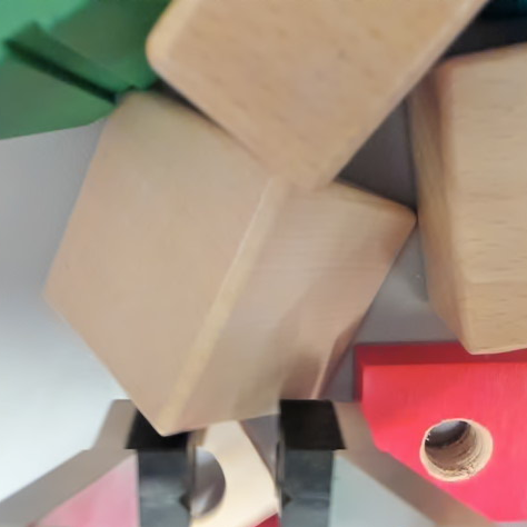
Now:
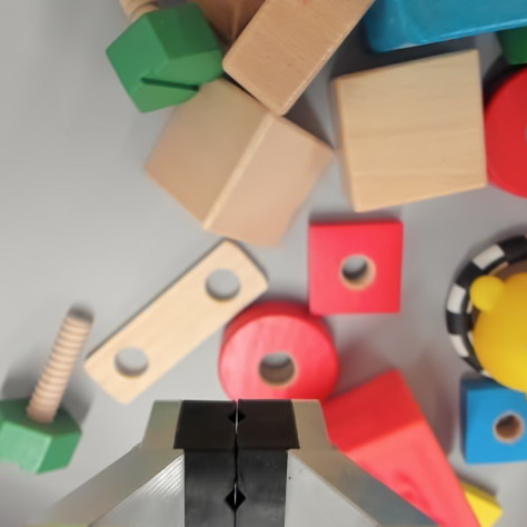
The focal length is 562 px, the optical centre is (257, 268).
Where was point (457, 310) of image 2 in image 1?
out of view
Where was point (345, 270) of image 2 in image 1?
[425, 434]
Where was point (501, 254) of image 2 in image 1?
out of view
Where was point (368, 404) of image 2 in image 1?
out of view
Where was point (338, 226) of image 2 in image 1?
[420, 363]
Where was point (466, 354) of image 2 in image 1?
out of view
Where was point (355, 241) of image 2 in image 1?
[453, 393]
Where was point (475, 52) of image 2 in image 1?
out of view
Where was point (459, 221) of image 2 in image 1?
out of view
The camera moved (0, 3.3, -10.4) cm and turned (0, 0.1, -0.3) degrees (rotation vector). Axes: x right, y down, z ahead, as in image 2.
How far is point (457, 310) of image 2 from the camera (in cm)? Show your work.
Match in image 1: out of view, so can't triangulate
Estimated depth ≈ 21.8 cm
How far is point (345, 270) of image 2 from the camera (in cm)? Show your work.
Match in image 1: (425, 434)
Lens distortion: small
Corrected for the turn = (425, 434) rotated by (0, -0.1, 0.3) degrees = (423, 435)
Disparity in y = 435 − 270 = 165 px
Pixels from centre = 435 − 268 = 167 px
Depth = (focal length × move down − pixels from centre × move ahead) ÷ disparity = (562 × 3.3 − 167 × (-10.4)) ÷ 165 = (1854.6 − (-1736.8)) ÷ 165 = 3591.4 ÷ 165 = 21.8 cm
